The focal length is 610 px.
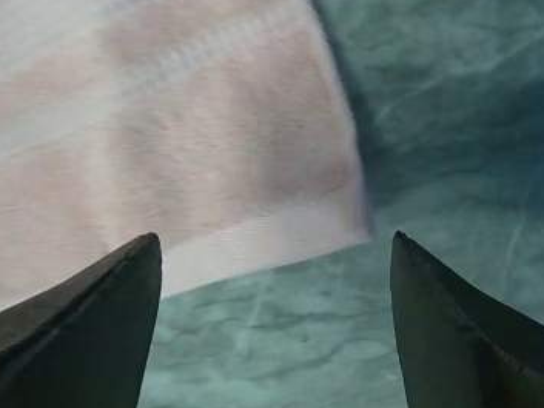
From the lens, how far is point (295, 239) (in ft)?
0.631

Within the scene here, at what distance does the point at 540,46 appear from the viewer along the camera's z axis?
0.156 meters

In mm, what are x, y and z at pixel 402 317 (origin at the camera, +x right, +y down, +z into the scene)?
(28, 24, 129)

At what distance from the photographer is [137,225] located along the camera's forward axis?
0.201m

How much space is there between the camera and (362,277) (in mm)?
194

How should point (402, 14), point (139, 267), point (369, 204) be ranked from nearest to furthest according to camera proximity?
point (139, 267) < point (402, 14) < point (369, 204)

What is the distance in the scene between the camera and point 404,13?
0.159 m

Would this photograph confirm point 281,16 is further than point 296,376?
No

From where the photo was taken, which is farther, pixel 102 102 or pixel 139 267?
pixel 102 102

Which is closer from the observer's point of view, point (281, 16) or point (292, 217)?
point (281, 16)

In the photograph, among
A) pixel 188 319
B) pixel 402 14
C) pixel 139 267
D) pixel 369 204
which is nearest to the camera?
pixel 139 267

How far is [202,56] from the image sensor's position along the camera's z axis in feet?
0.570

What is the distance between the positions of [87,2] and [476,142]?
0.389 ft

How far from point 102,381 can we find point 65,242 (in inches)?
4.31

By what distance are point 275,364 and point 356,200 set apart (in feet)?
0.226

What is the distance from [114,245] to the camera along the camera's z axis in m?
0.205

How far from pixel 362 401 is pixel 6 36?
0.545 ft

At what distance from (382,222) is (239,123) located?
5.3cm

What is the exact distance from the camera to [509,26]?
0.510 ft

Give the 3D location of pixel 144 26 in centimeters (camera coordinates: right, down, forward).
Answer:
(-3.7, -5.1, 17.3)

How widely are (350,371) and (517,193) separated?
0.273 ft

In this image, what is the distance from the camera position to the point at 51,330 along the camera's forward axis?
0.090 meters

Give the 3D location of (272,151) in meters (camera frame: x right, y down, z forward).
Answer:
(0.000, -0.016, 0.182)
